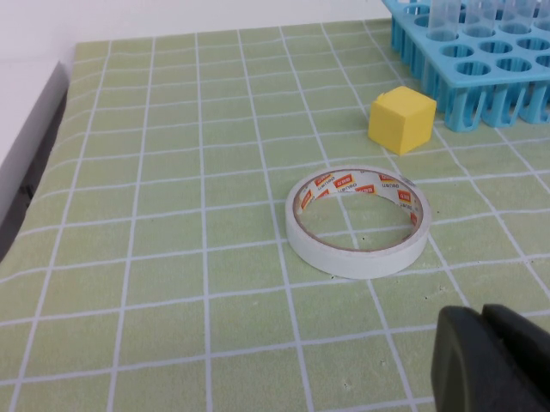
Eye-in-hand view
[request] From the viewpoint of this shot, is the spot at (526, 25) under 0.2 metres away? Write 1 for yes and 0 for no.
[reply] 0
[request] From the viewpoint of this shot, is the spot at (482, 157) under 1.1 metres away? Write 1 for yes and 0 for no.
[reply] 1
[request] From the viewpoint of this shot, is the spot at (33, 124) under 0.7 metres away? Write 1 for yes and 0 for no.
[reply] 1
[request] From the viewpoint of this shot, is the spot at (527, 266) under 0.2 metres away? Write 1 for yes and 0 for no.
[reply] 0
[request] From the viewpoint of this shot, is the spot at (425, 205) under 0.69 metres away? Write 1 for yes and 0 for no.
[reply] 1
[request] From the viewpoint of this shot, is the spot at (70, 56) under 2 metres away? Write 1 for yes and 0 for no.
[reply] 1
